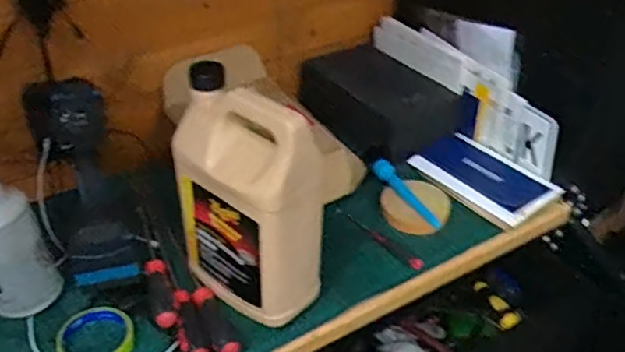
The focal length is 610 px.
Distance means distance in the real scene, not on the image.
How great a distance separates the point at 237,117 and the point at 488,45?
0.48 meters

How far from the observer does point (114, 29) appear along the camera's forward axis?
96.4 cm

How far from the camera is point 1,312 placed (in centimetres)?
77.6

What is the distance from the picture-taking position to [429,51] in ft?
3.57

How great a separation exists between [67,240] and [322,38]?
589 millimetres

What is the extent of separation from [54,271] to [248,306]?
25.4 cm

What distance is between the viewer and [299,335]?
755 millimetres

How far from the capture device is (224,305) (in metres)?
0.75

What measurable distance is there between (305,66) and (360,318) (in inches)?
20.41

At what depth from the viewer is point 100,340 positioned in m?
0.73

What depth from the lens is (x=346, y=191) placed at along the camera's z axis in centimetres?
91.5

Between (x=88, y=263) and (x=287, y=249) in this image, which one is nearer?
(x=287, y=249)

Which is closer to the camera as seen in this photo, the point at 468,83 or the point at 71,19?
the point at 71,19

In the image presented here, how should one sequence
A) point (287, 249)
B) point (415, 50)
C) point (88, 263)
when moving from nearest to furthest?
point (287, 249), point (88, 263), point (415, 50)

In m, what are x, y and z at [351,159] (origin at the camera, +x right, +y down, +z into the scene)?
(0.060, -0.026, 0.927)

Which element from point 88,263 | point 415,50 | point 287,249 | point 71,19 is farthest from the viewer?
point 415,50

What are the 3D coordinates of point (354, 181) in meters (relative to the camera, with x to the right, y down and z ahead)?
(0.064, 0.008, 0.935)

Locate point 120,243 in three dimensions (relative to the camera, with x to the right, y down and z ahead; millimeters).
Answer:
(-247, 87, 784)

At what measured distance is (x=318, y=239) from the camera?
72.3cm

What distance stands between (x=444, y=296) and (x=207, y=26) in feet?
1.99

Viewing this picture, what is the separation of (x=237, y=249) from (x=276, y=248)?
48 millimetres

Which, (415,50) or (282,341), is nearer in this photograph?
(282,341)

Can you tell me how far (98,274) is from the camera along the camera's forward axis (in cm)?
77.8
